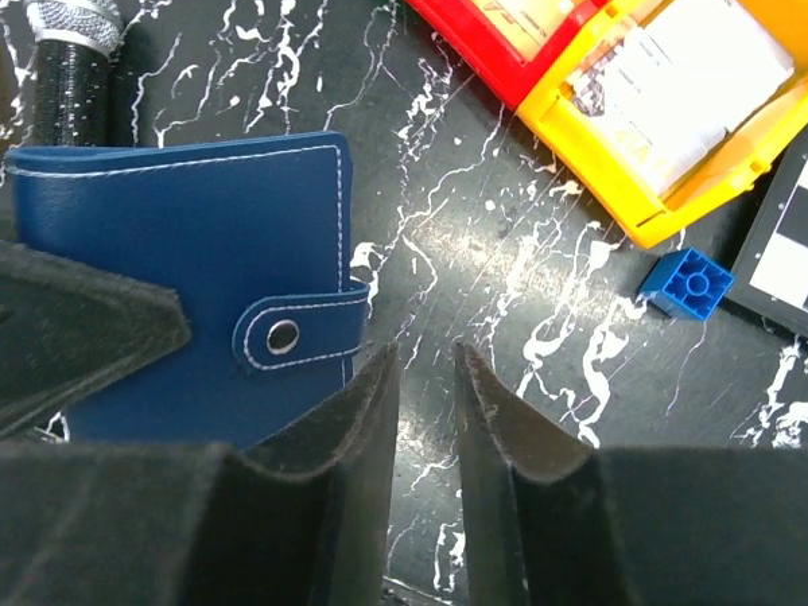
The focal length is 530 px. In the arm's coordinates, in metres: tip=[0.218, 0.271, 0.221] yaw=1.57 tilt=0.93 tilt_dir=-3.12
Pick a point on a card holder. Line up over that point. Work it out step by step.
Card holder: at (237, 225)
Where the gripper would land: (438, 337)
Gap right in the picture: about -0.044 m
Gap up in the picture: about 0.033 m
Picture right, in the arm's axes = (cos(yaw), sin(yaw)) = (cos(1.57), sin(1.57)) = (0.001, 1.000)
Picture up, in the arm's axes = (-sin(yaw), cos(yaw)) = (-1.000, 0.001)
Move = gap right * picture right + gap up * picture up = -0.044 * (0.001, 1.000) + 0.033 * (-1.000, 0.001) = (-0.033, -0.044) m
Goal = tip + move = (0.218, 0.271) + (-0.033, -0.044) = (0.185, 0.227) m
Length of the move = sqrt((-0.033)^2 + (-0.044)^2) = 0.055 m
Lined up to begin with (within 0.02 m)? 0.055 >= 0.02, so no
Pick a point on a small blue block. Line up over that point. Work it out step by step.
Small blue block: at (687, 286)
Where the gripper would land: (438, 337)
Gap right in the picture: about 0.149 m
Gap up in the picture: about 0.032 m
Picture right, in the arm's axes = (cos(yaw), sin(yaw)) = (cos(1.57), sin(1.57)) = (0.001, 1.000)
Picture up, in the arm's axes = (-sin(yaw), cos(yaw)) = (-1.000, 0.001)
Move = gap right * picture right + gap up * picture up = 0.149 * (0.001, 1.000) + 0.032 * (-1.000, 0.001) = (-0.032, 0.149) m
Goal = tip + move = (0.218, 0.271) + (-0.032, 0.149) = (0.186, 0.420) m
Length of the move = sqrt((-0.032)^2 + 0.149^2) = 0.152 m
Lined up to begin with (within 0.02 m)? 0.152 >= 0.02, so no
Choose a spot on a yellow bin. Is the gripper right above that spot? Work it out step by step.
Yellow bin: at (805, 0)
Where the gripper would land: (438, 337)
Gap right in the picture: about 0.224 m
Gap up in the picture: about 0.206 m
Picture right, in the arm's axes = (cos(yaw), sin(yaw)) = (cos(1.57), sin(1.57)) = (0.001, 1.000)
Picture up, in the arm's axes = (-sin(yaw), cos(yaw)) = (-1.000, 0.001)
Move = gap right * picture right + gap up * picture up = 0.224 * (0.001, 1.000) + 0.206 * (-1.000, 0.001) = (-0.206, 0.224) m
Goal = tip + move = (0.218, 0.271) + (-0.206, 0.224) = (0.012, 0.495) m
Length of the move = sqrt((-0.206)^2 + 0.224^2) = 0.304 m
Lined up (within 0.02 m)? 0.304 >= 0.02, so no
